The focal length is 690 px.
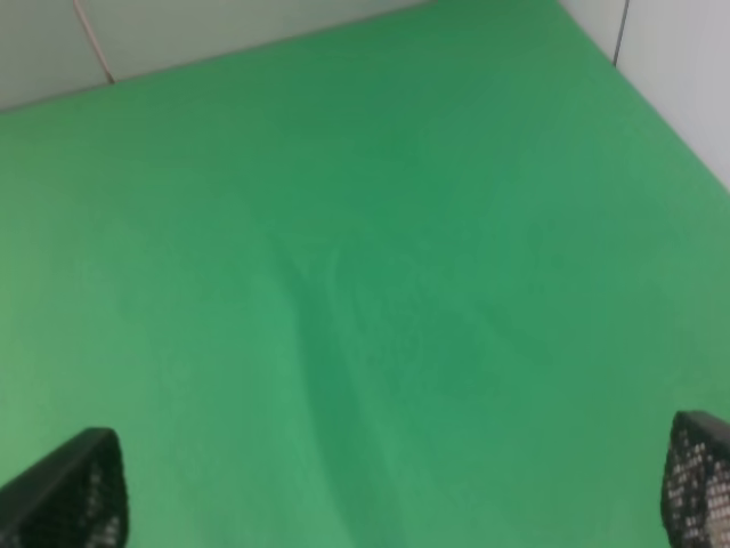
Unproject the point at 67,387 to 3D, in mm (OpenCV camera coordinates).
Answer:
(-183, 69, 427)

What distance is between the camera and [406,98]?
0.58 meters

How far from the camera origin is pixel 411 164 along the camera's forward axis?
532 millimetres

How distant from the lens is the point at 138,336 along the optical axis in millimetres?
448

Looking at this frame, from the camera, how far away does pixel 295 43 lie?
2.136 feet

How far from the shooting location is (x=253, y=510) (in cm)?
36.8

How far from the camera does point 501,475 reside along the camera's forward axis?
1.211 ft

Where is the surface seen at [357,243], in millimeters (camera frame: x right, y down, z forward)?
(-7, -22, 484)

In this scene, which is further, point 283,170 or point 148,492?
point 283,170

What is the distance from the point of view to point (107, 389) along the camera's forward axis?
0.42 metres

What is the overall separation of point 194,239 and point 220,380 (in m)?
0.12

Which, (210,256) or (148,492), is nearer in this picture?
(148,492)

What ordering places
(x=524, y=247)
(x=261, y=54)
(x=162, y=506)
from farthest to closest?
1. (x=261, y=54)
2. (x=524, y=247)
3. (x=162, y=506)

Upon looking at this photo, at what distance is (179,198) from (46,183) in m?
0.11

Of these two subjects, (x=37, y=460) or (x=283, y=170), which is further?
(x=283, y=170)

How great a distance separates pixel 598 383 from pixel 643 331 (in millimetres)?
48

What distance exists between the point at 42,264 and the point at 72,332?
7.2 cm

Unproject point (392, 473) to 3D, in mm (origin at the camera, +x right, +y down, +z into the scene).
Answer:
(14, 107, 375)

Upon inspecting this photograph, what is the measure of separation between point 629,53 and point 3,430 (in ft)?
1.72

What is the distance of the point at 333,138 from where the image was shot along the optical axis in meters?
0.56

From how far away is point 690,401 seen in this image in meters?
0.39

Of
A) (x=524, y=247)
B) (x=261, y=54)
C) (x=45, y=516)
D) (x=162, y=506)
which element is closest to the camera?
(x=45, y=516)

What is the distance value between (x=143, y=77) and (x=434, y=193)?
308 mm
